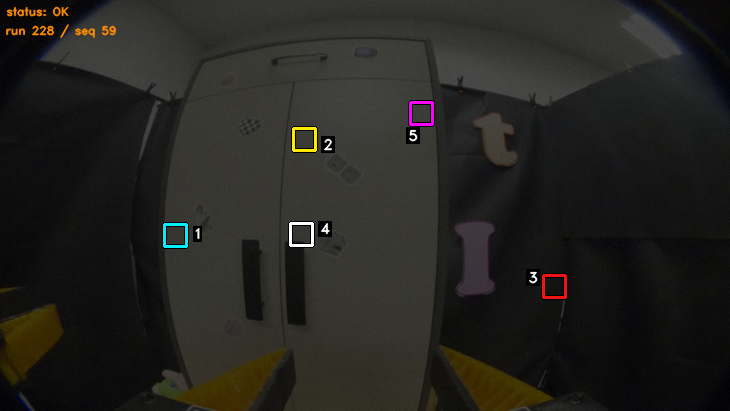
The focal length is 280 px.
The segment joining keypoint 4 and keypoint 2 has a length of 18.5 centimetres.
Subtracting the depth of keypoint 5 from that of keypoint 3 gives 43.6 centimetres.
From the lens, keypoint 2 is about 44.5 centimetres away.
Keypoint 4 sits 42.0 centimetres from the camera.
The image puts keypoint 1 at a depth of 41.4 centimetres.
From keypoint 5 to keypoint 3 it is 99.5 centimetres.
